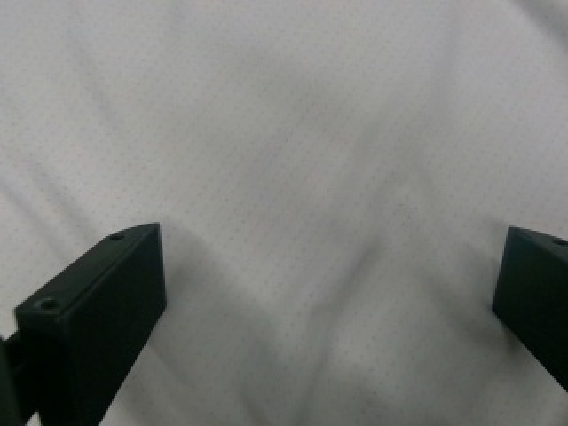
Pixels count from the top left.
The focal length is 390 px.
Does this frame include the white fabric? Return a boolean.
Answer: True
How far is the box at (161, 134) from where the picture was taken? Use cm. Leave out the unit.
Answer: Can't see any box
